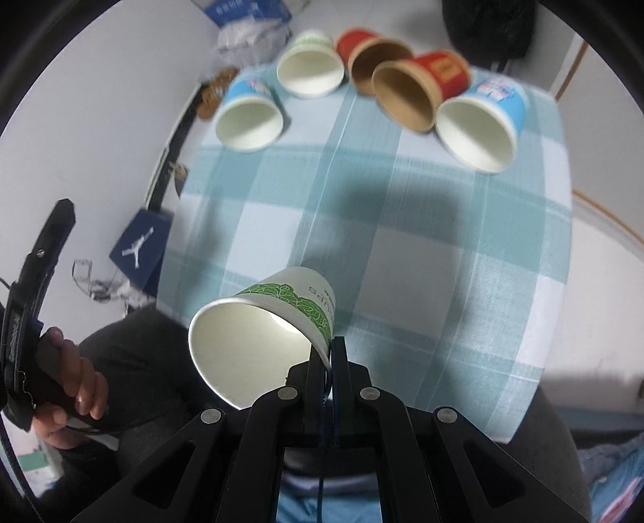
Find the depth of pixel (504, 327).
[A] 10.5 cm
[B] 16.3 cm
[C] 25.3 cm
[B] 16.3 cm
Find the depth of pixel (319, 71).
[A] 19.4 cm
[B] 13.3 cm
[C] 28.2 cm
[A] 19.4 cm
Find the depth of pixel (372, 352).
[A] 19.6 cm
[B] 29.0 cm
[A] 19.6 cm
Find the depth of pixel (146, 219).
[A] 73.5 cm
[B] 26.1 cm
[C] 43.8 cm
[A] 73.5 cm
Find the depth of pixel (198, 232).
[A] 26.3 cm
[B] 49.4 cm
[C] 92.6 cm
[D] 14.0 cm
[A] 26.3 cm
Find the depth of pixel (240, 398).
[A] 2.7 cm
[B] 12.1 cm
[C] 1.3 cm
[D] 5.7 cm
[B] 12.1 cm
